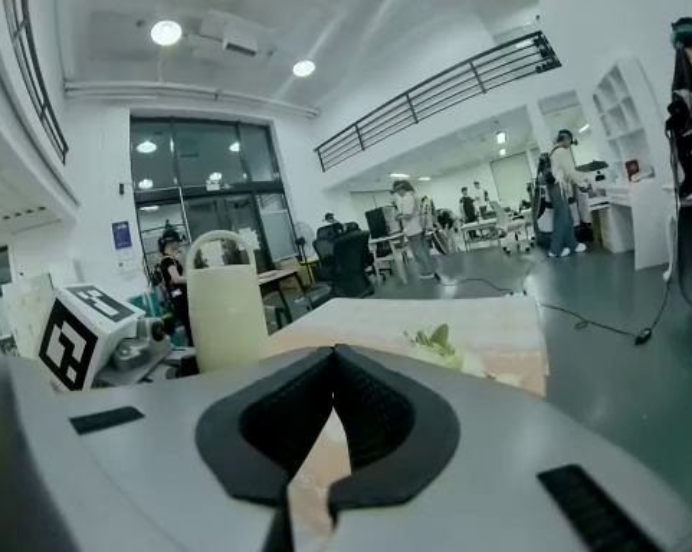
> If I'm looking through this camera, how far away is pixel <432, 76> (feet)?
10.2
> Tell me if pixel <163, 352> is nearer to the camera than 1 ft. (Y/N)
Y.
> Give the depth of pixel <402, 63> relative to the camera. (Unit: feet)
11.1
> Checking: how far is pixel <151, 299> from my camera right now (feet)?
7.8
> What's the z-distance of pixel <169, 135> from the camera (feet)?
10.2
> How far into the scene is pixel <176, 114>, counting from the camera (feet)?
9.9
